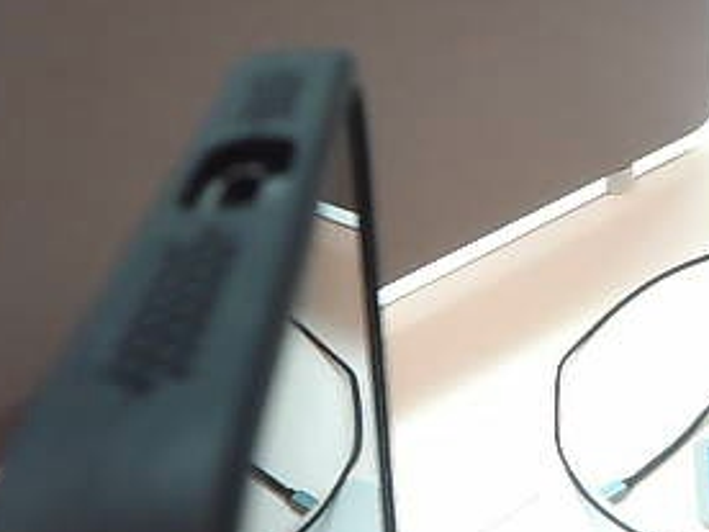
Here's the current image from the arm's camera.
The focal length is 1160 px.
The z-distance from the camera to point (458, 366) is 0.78 metres.
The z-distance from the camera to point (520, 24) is 0.79 metres.
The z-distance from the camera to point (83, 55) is 0.66 metres.
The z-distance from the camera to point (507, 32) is 0.79 metres.
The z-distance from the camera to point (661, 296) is 0.79 metres.
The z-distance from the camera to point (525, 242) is 0.89 metres.
